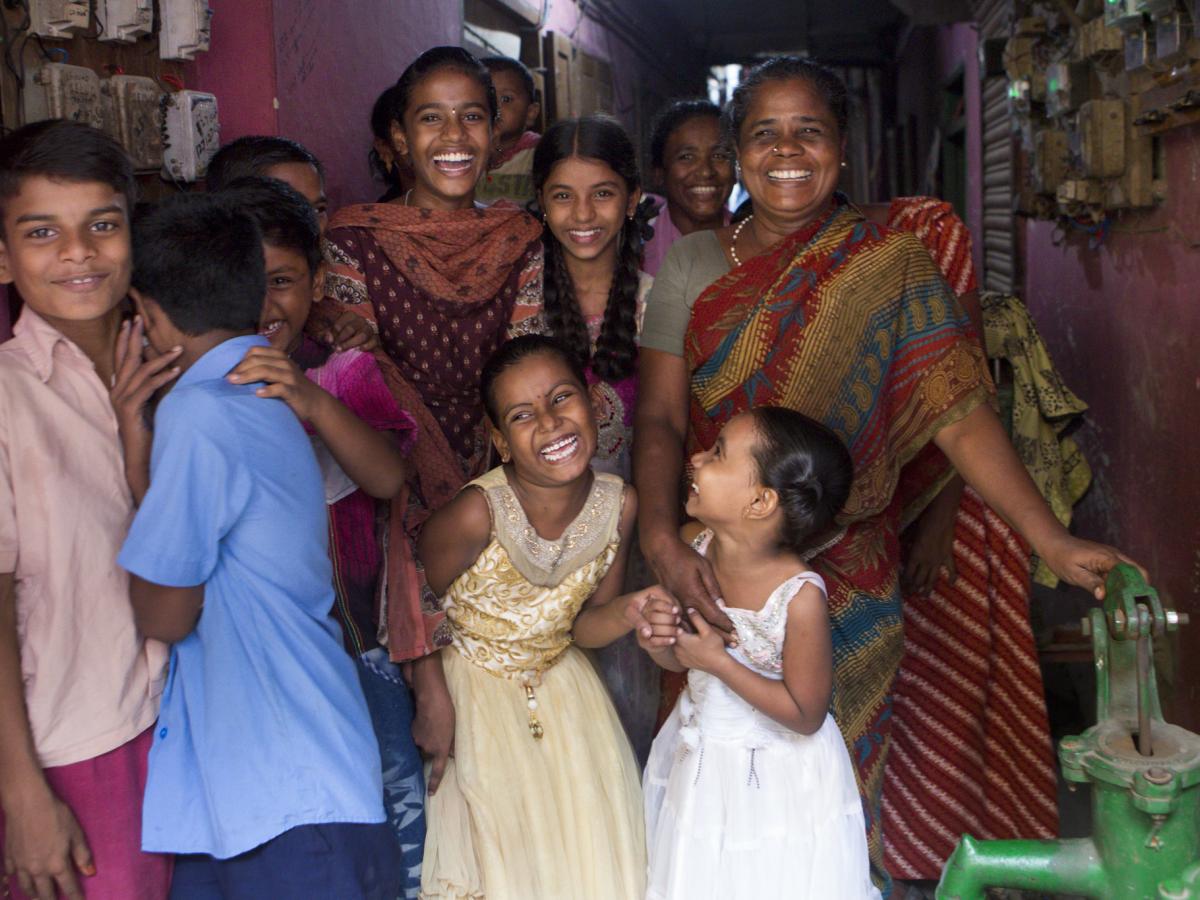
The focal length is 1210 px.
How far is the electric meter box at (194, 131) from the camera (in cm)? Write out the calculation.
Edge pixels: (191, 90), (191, 183)
Actual size ≈ 19.4 cm
Apparent size = 183 − 90 = 93 px
Depth = focal length × actual size / apparent size = 1210 × 19.4 / 93 = 252.4 cm
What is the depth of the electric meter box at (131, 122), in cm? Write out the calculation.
Edge pixels: (136, 75), (135, 169)
Actual size ≈ 18.6 cm
Apparent size = √((136 − 135)² + (169 − 75)²) = 94 px
Depth = focal length × actual size / apparent size = 1210 × 18.6 / 94 = 239.4 cm
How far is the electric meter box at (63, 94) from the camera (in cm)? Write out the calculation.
Edge pixels: (22, 94), (101, 94)
Actual size ≈ 13.9 cm
Apparent size = 101 − 22 = 79 px
Depth = focal length × actual size / apparent size = 1210 × 13.9 / 79 = 212.9 cm
